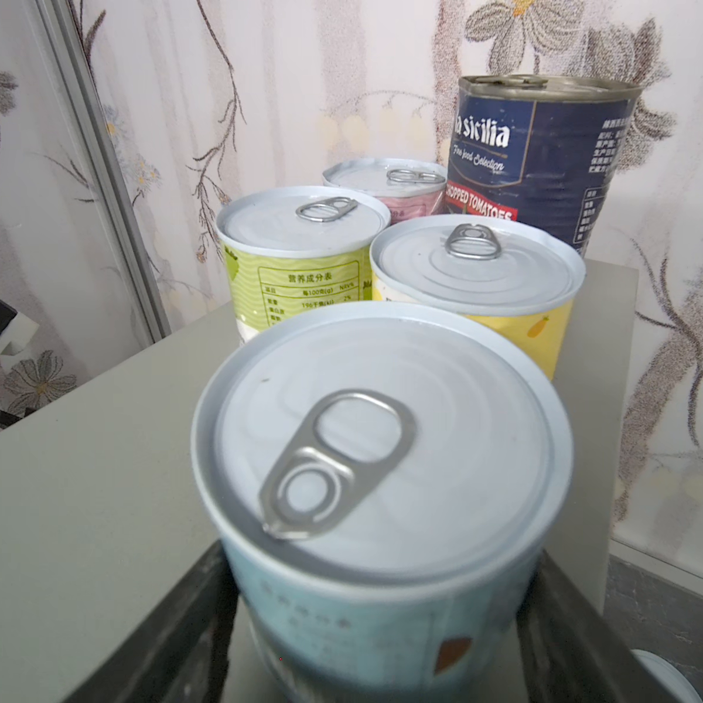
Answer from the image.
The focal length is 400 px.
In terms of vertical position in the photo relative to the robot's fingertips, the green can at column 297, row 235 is further up.
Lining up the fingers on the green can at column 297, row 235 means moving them 0.029 m to the left and 0.049 m up.
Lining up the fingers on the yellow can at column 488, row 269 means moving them 0.042 m to the right and 0.044 m up.
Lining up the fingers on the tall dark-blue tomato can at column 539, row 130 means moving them 0.064 m to the right and 0.085 m up.
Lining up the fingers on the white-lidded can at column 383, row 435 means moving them 0.003 m to the right and 0.038 m up.
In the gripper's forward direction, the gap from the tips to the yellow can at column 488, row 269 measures 0.073 m.
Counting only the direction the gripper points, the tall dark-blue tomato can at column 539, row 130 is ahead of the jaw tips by 0.104 m.
